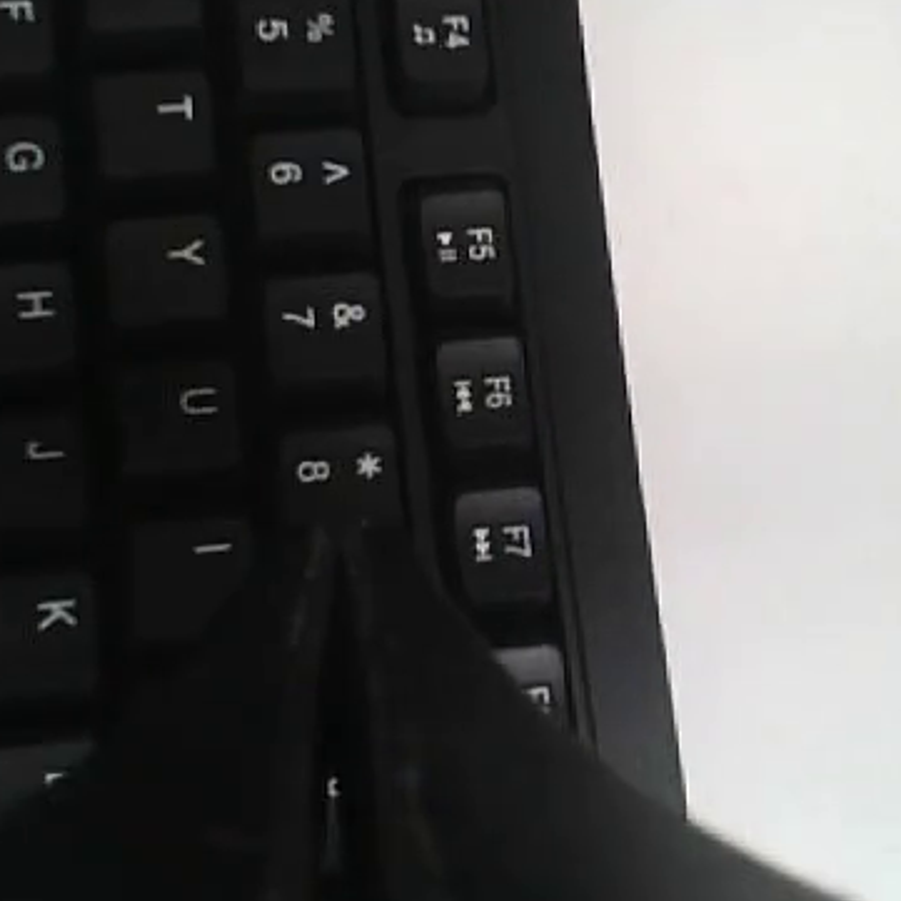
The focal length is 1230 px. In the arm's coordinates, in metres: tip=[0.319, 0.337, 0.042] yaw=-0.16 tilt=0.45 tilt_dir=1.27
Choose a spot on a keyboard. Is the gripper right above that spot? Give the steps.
Keyboard: at (91, 198)
Where the gripper would land: (311, 632)
Offset right in the picture ≈ -0.028 m
Offset up in the picture ≈ 0.053 m
Picture right, in the arm's axes = (cos(yaw), sin(yaw)) = (cos(-0.16), sin(-0.16)) = (0.987, -0.159)
Picture up, in the arm's axes = (-sin(yaw), cos(yaw)) = (0.159, 0.987)
Move = offset right × picture right + offset up × picture up = -0.028 × (0.987, -0.159) + 0.053 × (0.159, 0.987) = (-0.019, 0.057) m
Target = tip + move = (0.319, 0.337) + (-0.019, 0.057) = (0.300, 0.394) m
Distance to move = √((-0.019)² + 0.057²) = 0.060 m
Lined up (within 0.02 m)? 0.060 ≥ 0.02, so no
